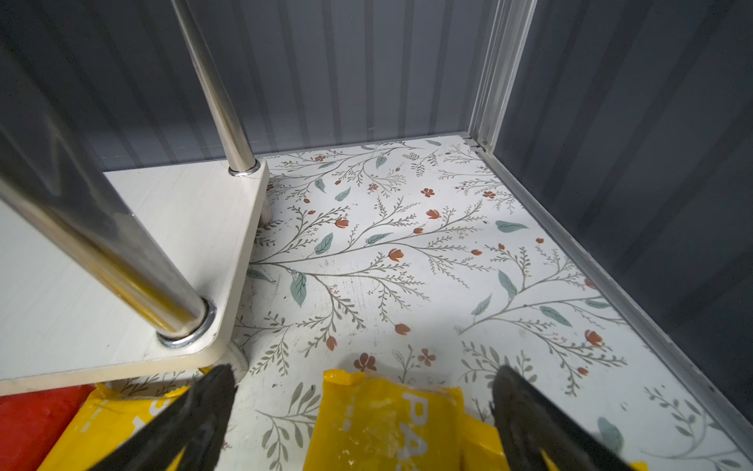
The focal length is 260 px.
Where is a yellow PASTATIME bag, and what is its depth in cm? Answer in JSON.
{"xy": [385, 426], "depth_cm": 14.8}
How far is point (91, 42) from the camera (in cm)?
33.8
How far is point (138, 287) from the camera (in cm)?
11.5
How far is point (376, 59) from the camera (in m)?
0.395
